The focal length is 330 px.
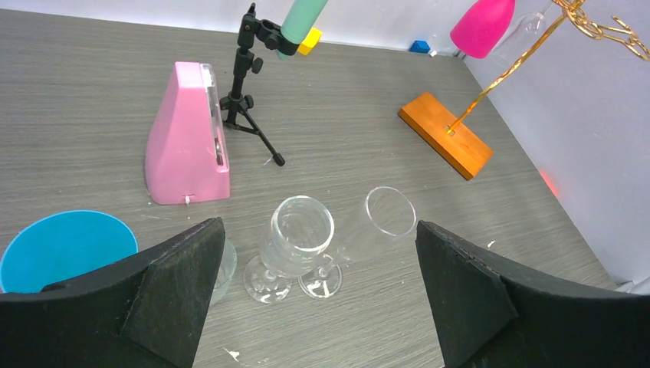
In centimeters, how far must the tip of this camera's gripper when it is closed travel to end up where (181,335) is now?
6.8

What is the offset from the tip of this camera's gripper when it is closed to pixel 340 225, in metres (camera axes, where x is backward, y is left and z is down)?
(-0.390, -0.029, 0.048)

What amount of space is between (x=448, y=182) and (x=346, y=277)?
0.32 metres

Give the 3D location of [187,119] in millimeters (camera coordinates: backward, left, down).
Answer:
(-357, 149, -70)

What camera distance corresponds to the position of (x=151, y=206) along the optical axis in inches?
17.72

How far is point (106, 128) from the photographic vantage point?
0.49 m

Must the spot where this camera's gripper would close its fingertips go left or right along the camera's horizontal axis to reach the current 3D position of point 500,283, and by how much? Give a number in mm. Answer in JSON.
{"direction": "right", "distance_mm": 45}

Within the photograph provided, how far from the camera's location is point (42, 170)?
42.7 cm

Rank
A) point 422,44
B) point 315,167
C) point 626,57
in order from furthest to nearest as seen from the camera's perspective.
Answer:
point 422,44
point 626,57
point 315,167

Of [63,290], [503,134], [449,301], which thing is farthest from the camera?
[503,134]

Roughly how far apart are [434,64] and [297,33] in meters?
0.63

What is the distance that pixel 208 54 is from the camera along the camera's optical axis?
63.9cm

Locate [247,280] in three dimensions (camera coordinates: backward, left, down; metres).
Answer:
(-0.441, 0.104, 0.128)

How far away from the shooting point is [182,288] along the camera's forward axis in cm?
10.6

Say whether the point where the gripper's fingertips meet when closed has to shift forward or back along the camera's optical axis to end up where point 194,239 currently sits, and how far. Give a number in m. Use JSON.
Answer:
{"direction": "back", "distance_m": 0.032}

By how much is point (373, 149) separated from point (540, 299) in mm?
603

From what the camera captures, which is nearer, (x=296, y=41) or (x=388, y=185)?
(x=296, y=41)

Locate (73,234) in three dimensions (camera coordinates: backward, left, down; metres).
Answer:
(-0.279, 0.214, 0.043)

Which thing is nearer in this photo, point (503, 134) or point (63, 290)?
point (63, 290)

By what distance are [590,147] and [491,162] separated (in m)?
0.22

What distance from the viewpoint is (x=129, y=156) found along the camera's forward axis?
1.564 ft

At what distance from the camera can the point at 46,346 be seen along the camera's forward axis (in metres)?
0.06

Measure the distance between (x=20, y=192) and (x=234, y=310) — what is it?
0.30 m

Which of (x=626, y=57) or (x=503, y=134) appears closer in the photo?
(x=626, y=57)

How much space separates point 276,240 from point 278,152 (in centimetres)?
29.2

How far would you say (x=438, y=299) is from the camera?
0.12 m

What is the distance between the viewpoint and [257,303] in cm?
43.3
